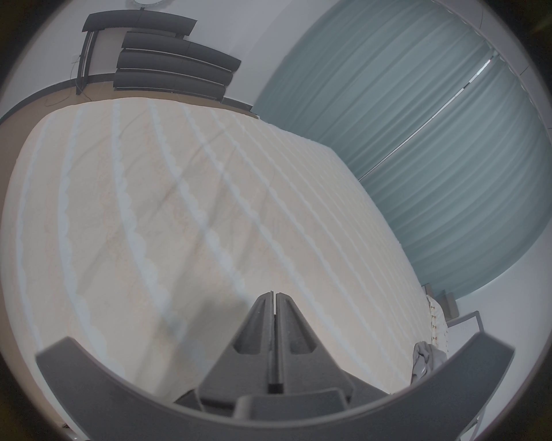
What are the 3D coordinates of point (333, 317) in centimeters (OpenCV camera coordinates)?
(9.4, 15.9, 20.6)

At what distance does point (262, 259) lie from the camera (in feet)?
0.632

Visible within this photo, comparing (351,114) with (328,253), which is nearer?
(328,253)

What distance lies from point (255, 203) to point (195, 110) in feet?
0.961

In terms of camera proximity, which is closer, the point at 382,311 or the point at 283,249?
the point at 283,249

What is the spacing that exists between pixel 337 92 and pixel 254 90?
106.4 cm

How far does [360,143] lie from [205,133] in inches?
54.32

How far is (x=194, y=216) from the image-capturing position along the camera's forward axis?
0.168 metres

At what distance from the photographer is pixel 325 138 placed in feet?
4.404

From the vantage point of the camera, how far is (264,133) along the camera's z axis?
43.5 centimetres

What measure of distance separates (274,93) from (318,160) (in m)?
1.634

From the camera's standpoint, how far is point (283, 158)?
40.6cm

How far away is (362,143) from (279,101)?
112.7 cm

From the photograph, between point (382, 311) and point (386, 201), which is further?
point (386, 201)

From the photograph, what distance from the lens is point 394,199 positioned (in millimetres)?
1099

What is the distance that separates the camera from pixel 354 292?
270 mm

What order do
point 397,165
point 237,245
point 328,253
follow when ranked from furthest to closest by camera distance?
point 397,165, point 328,253, point 237,245

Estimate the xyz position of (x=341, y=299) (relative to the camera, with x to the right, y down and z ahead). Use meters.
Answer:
(0.121, 0.145, 0.240)

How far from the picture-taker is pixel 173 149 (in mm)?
198

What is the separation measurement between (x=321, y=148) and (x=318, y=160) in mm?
295

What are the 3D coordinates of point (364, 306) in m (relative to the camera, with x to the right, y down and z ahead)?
(0.195, 0.190, 0.268)

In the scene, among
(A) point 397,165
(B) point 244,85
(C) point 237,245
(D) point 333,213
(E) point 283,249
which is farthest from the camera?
(B) point 244,85

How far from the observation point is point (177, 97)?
102.1cm
